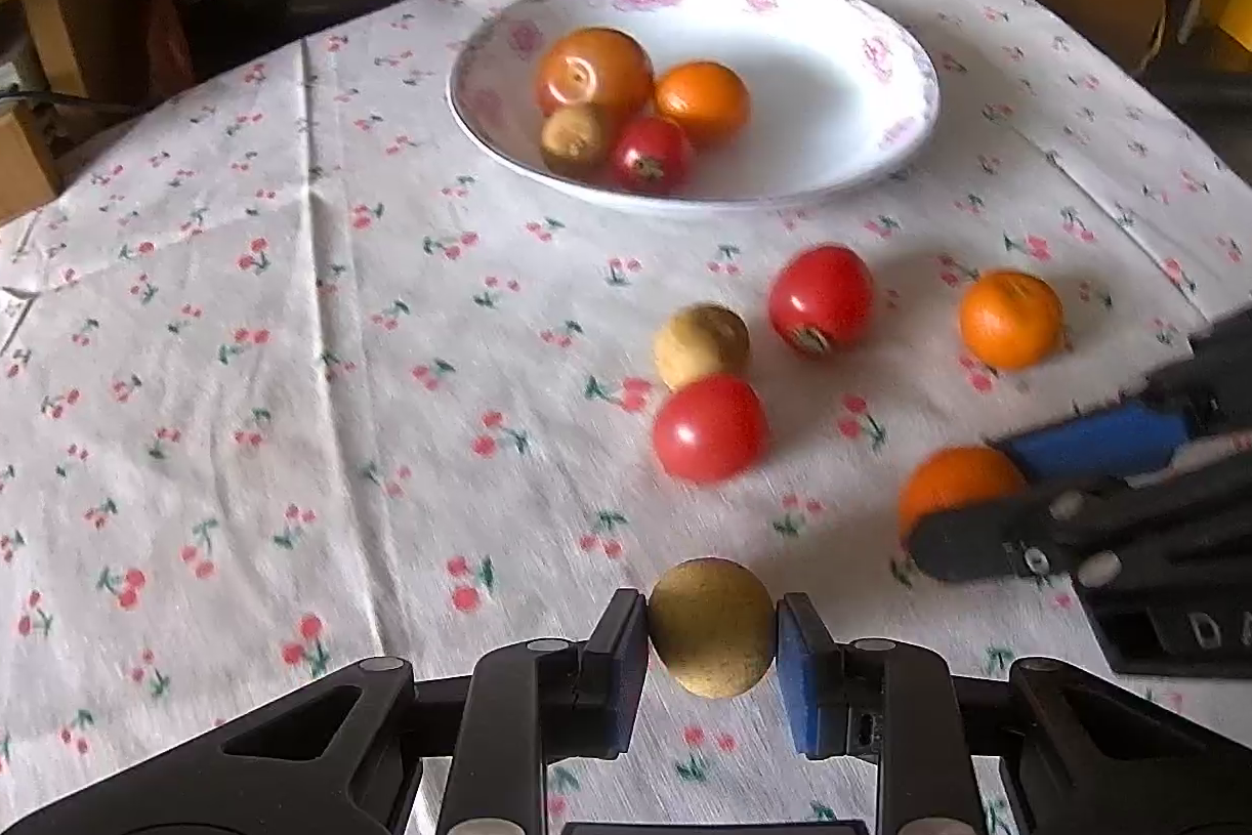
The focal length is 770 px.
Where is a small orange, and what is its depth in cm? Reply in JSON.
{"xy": [954, 485], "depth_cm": 17.4}
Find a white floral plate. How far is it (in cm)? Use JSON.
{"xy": [821, 152], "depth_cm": 27.2}
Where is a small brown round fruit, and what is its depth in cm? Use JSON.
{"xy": [712, 640], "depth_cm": 14.3}
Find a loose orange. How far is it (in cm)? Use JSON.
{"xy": [1009, 318], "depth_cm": 21.2}
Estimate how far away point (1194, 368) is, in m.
0.15
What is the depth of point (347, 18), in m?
0.39
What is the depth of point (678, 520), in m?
0.19
